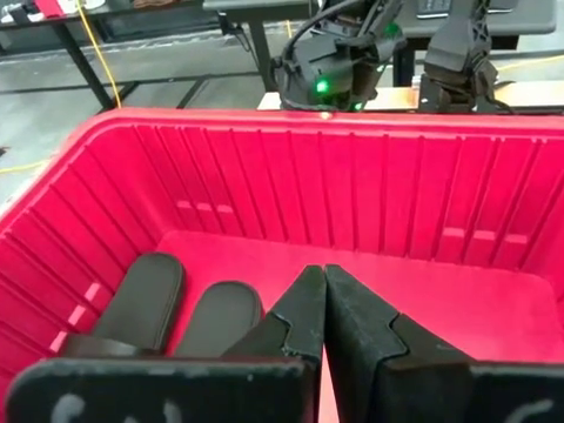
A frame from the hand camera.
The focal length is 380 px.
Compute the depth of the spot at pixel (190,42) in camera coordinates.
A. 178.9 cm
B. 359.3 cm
B. 359.3 cm
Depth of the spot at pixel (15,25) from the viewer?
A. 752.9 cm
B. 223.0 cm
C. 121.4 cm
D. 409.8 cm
B. 223.0 cm
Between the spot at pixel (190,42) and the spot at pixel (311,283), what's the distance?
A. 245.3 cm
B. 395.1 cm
B. 395.1 cm
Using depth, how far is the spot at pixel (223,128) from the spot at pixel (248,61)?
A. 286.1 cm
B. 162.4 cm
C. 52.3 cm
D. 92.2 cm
A. 286.1 cm
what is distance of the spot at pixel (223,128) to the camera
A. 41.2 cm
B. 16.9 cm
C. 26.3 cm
A. 41.2 cm
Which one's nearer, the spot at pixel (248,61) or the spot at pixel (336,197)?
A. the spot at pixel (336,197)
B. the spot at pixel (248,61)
A. the spot at pixel (336,197)
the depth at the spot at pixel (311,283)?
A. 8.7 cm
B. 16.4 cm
A. 8.7 cm
